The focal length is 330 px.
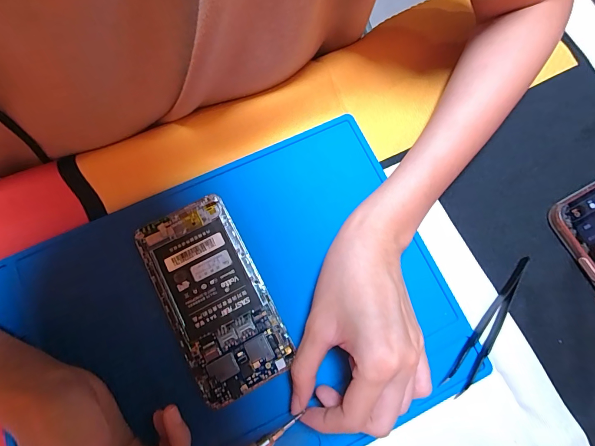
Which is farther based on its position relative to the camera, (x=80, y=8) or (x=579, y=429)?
(x=579, y=429)

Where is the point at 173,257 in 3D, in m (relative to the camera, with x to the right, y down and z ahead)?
(-0.093, 0.026, 0.251)

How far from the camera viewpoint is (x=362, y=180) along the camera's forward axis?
0.888ft

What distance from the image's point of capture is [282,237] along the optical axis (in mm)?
261

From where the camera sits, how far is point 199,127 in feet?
0.855

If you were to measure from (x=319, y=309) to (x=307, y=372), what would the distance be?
3.9 centimetres

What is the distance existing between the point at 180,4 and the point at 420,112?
0.204 metres

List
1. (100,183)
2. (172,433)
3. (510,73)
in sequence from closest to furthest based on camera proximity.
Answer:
(172,433), (510,73), (100,183)

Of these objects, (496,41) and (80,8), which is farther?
(496,41)

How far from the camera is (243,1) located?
0.601 feet

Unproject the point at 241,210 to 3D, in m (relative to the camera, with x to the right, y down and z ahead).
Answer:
(-0.045, -0.010, 0.262)

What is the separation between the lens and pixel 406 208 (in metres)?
0.218

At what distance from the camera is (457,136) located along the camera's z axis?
0.223 metres

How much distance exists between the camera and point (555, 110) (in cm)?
29.3

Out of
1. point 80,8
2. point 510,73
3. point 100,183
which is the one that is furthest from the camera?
point 100,183

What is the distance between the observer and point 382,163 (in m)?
0.272

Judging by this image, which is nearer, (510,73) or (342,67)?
(510,73)

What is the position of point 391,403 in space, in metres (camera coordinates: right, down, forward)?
(0.053, 0.102, 0.187)

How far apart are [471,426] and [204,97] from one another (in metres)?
0.304

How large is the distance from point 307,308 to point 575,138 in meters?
0.281

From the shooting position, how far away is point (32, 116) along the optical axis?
21.5 centimetres

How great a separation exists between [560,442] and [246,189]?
0.292 meters

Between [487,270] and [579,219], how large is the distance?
0.084 m
